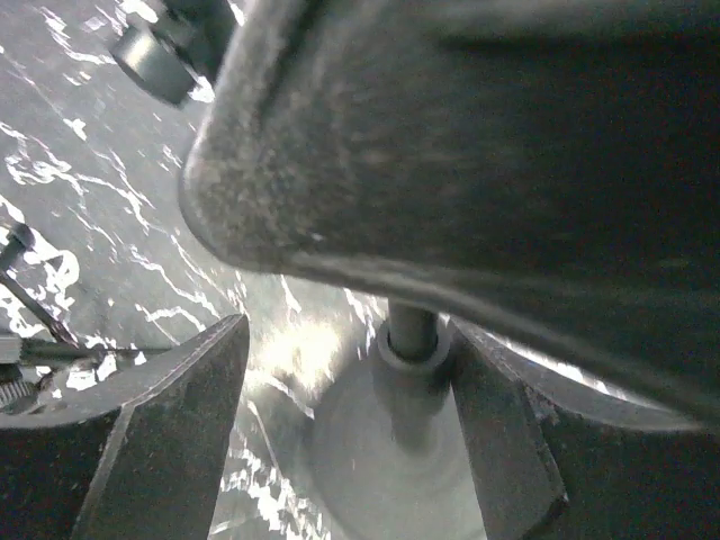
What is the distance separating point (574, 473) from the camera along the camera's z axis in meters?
0.065

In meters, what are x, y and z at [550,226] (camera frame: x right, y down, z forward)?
(0.016, -0.004, 0.036)

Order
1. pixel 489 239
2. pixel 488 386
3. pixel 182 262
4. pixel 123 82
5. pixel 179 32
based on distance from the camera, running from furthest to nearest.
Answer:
pixel 123 82 > pixel 182 262 > pixel 179 32 > pixel 488 386 > pixel 489 239

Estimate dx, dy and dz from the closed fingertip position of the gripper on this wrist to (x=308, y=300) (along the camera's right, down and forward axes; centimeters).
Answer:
(-2.5, -0.1, 12.6)

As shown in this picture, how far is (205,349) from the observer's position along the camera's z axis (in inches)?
4.33

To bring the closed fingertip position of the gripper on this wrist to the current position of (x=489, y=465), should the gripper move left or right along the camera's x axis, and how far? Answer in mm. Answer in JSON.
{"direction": "right", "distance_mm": 35}

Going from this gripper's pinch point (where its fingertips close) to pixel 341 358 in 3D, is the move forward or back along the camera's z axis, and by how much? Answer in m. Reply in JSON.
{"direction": "forward", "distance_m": 0.119}

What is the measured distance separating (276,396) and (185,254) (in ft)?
0.349

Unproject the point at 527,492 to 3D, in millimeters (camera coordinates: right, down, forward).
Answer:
(33, 41, 82)

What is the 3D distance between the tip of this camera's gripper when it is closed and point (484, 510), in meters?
0.067

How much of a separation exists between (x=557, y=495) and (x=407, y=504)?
0.673ft

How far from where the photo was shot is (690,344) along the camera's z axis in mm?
34

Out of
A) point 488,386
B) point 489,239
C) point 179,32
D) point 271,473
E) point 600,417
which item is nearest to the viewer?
point 489,239

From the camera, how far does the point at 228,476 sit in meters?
0.252

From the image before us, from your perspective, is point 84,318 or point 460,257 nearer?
point 460,257

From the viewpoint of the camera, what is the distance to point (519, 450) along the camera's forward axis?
86mm

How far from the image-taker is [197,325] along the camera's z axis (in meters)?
0.271

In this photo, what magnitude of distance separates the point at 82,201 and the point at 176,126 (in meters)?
0.079

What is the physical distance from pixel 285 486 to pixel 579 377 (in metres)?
0.188

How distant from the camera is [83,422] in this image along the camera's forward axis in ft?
0.198

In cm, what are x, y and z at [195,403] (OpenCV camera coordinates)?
(-3.5, 2.9, 9.9)

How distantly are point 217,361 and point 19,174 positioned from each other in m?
0.268

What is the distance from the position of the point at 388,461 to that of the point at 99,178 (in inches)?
10.17

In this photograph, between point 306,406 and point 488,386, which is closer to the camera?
point 488,386

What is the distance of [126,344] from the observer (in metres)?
0.267

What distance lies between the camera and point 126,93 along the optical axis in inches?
11.97
